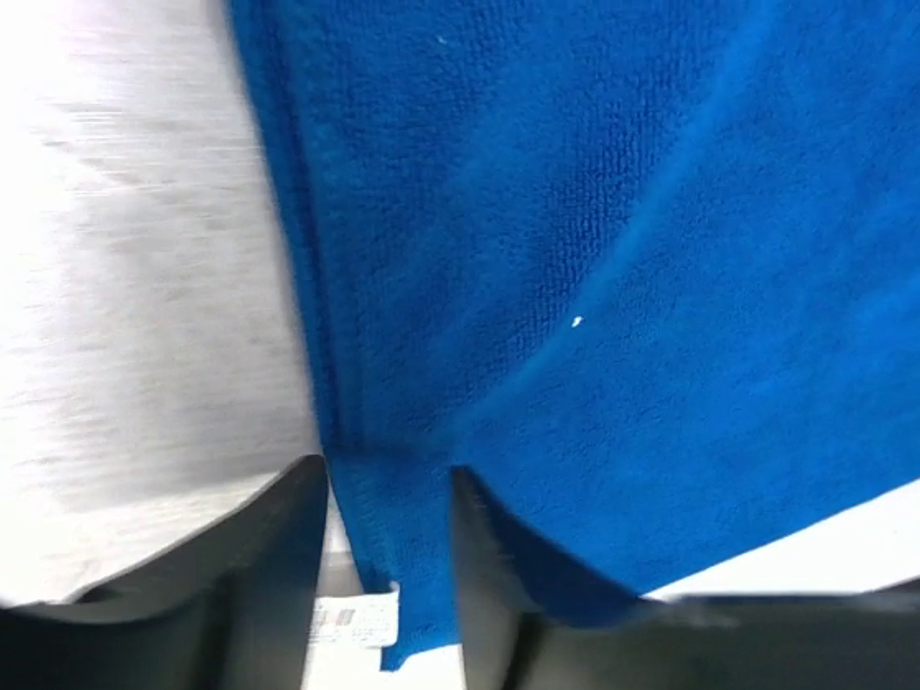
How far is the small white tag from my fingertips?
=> About 7.4 cm
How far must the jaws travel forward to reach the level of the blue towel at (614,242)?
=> About 3.2 cm
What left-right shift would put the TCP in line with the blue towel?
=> 4.8 cm right
